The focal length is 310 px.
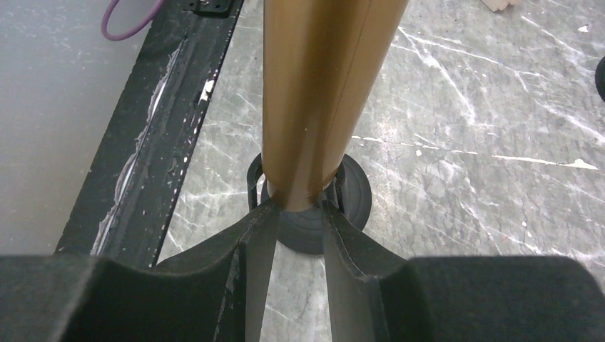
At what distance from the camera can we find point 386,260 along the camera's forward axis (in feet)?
0.255

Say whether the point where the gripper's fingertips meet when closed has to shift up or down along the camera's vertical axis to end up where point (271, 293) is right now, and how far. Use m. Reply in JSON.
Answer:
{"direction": "down", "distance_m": 0.104}

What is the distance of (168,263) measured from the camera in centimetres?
7.5

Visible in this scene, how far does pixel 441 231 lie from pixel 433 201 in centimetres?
3.2

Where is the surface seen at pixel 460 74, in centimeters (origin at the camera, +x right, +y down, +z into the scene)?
(18.0, -11.2, 36.3)

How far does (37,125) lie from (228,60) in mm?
260

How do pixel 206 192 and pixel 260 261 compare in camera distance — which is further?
pixel 206 192

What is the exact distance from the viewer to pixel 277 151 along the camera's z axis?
11.1cm

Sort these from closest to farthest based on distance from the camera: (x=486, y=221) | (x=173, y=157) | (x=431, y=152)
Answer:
(x=486, y=221) → (x=431, y=152) → (x=173, y=157)

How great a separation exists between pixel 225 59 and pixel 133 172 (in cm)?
18.2

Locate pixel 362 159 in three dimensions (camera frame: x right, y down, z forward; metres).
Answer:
(0.060, -0.011, 0.340)

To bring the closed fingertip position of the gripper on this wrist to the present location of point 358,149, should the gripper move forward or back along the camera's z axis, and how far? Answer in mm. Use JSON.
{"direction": "forward", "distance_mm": 195}

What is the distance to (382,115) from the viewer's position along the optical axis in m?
0.356

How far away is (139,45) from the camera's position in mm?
424

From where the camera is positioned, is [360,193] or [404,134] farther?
[404,134]

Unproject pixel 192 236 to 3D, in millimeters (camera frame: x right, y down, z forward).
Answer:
(-123, 72, 331)

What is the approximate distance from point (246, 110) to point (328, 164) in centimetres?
28.0

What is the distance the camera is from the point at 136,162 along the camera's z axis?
364 millimetres

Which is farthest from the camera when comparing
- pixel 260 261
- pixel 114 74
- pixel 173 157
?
pixel 114 74

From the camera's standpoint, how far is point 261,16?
1.387 ft

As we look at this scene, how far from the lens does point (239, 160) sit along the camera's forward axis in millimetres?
355

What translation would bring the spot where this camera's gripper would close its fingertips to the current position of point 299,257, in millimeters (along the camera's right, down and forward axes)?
(-3, 70, 163)

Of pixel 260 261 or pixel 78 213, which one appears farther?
pixel 78 213

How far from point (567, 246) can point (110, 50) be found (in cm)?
58.9

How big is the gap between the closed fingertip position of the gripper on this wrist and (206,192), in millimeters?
225

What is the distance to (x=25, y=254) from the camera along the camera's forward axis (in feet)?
1.112

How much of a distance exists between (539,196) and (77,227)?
1.617ft
